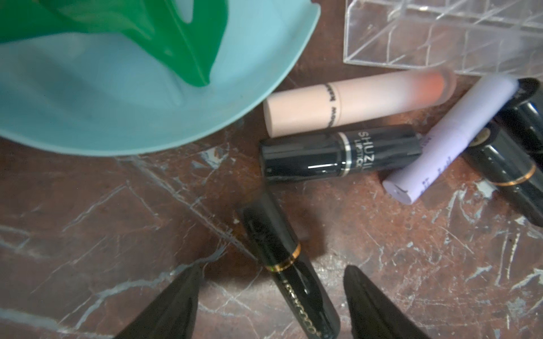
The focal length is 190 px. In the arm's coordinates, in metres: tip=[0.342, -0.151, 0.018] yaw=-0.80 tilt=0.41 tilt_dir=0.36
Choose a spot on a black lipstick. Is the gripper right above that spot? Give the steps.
Black lipstick: at (285, 260)
Spot straight below the gripper: (270, 276)
Gap right in the picture ~ 0.005 m
Gap up in the picture ~ 0.013 m
Picture right, in the arm's axes = (cos(yaw), sin(yaw)) = (cos(-0.80), sin(-0.80)) = (0.697, -0.717)
Picture up, in the arm's axes = (-sin(yaw), cos(yaw)) = (0.717, 0.697)
Move = gap right * picture right + gap up * picture up = 0.005 * (0.697, -0.717) + 0.013 * (0.717, 0.697) = (0.013, 0.005) m
Goal = tip + move = (0.342, -0.151) + (0.013, 0.005) = (0.355, -0.146) m
Distance to move = sqrt(0.013**2 + 0.005**2) = 0.014 m
Lined up (within 0.02 m)? 0.014 < 0.02, so yes
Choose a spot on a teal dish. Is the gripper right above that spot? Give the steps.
Teal dish: at (91, 98)
Spot straight below the gripper: (270, 276)
Gap right in the picture ~ -0.075 m
Gap up in the picture ~ 0.080 m
Picture right, in the arm's axes = (cos(yaw), sin(yaw)) = (cos(-0.80), sin(-0.80)) = (0.697, -0.717)
Picture up, in the arm's axes = (-sin(yaw), cos(yaw)) = (0.717, 0.697)
Move = gap right * picture right + gap up * picture up = -0.075 * (0.697, -0.717) + 0.080 * (0.717, 0.697) = (0.005, 0.110) m
Goal = tip + move = (0.342, -0.151) + (0.005, 0.110) = (0.347, -0.041) m
Distance to move = sqrt(0.005**2 + 0.110**2) = 0.110 m
Lined up (within 0.02 m)? 0.110 >= 0.02, so no
